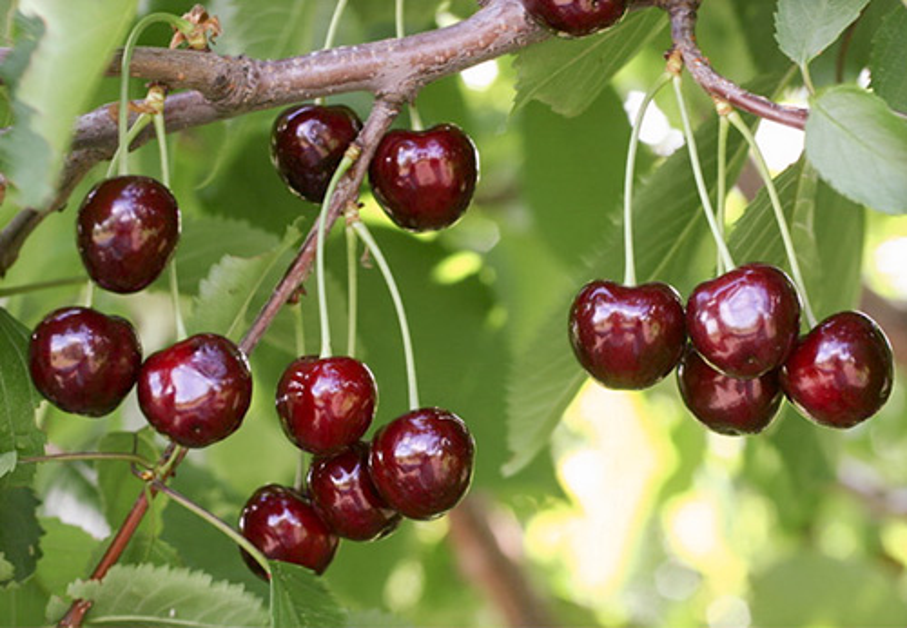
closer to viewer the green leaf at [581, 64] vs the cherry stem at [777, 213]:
the cherry stem
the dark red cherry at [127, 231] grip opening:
2 centimetres
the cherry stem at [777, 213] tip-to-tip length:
5 centimetres
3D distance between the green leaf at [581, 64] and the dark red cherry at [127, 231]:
14 centimetres
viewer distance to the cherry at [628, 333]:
38 centimetres
